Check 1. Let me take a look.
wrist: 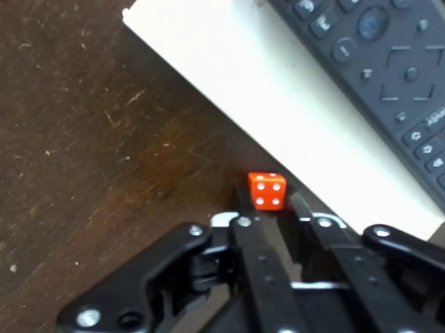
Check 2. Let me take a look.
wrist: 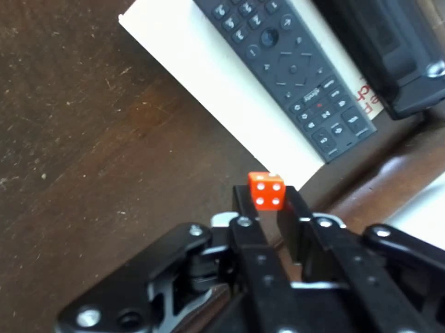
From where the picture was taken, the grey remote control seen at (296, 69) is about 23.1 centimeters away.
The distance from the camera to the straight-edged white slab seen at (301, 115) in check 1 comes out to 16.6 centimeters.
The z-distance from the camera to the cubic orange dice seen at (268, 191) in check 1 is 16.2 centimeters.
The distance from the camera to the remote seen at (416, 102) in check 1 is 14.8 centimeters.
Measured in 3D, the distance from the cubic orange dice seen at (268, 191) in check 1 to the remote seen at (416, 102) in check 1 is 7.3 centimeters.
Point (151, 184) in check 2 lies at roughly 27.0 centimeters from the camera.
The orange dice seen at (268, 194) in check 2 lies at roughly 16.0 centimeters from the camera.
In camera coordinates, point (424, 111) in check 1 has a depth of 14.9 centimeters.
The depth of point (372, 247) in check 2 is 11.9 centimeters.
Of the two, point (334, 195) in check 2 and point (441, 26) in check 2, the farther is point (334, 195) in check 2.
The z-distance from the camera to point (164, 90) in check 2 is 24.8 centimeters.
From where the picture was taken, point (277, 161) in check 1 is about 17.1 centimeters away.
